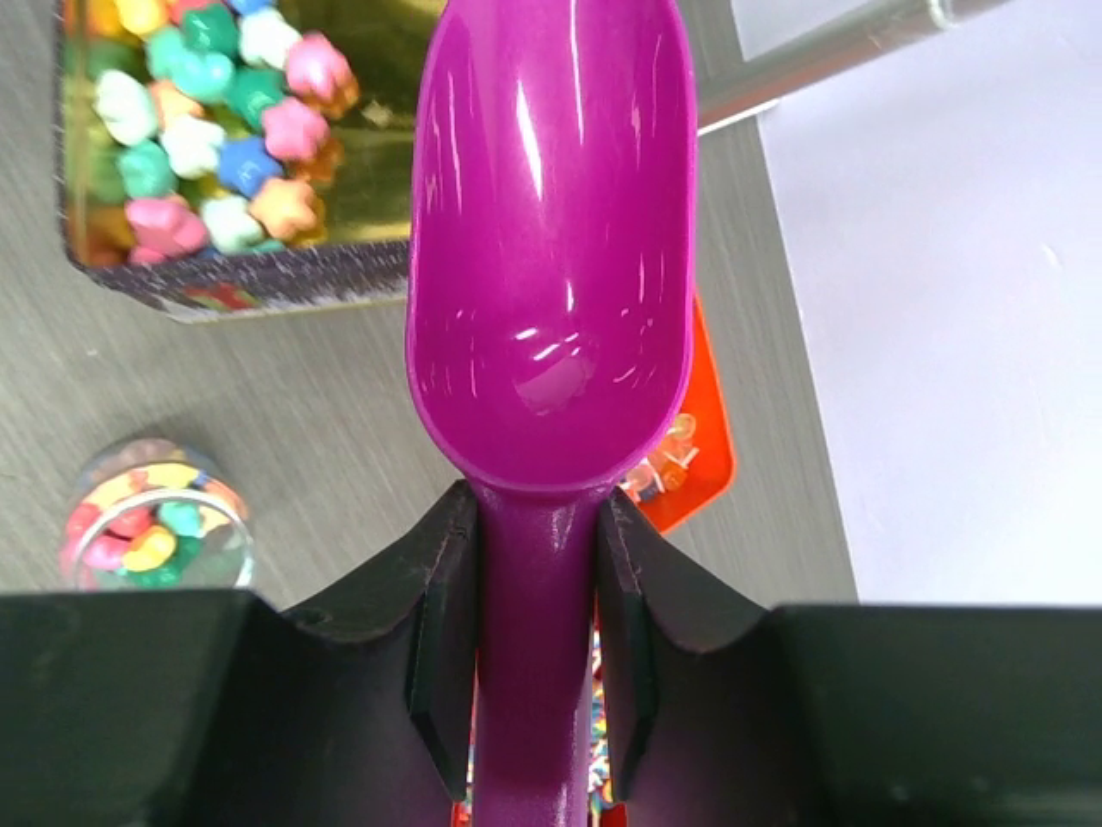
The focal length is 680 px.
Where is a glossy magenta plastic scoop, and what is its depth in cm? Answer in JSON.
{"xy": [548, 331], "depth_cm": 13.6}
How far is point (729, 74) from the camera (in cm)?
36.4
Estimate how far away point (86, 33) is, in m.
0.228
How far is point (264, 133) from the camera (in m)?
0.253
